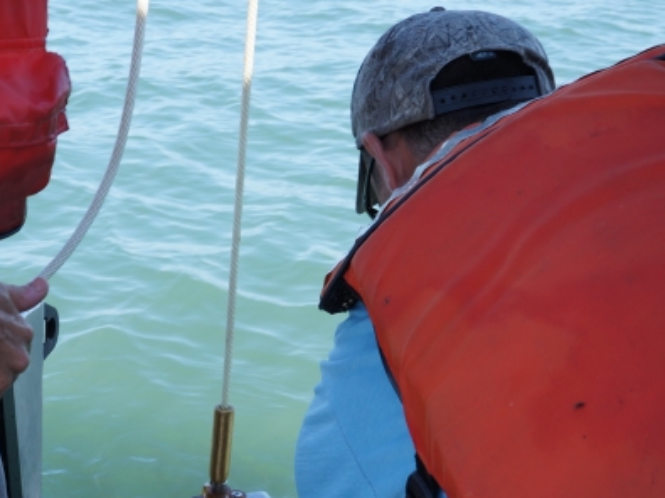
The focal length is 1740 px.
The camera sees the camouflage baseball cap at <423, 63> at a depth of 6 feet.
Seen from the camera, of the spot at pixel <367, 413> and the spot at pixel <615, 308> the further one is the spot at pixel <367, 413>.
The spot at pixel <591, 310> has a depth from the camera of 5 feet.
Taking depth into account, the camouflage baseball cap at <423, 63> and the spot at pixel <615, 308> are 2 feet apart.
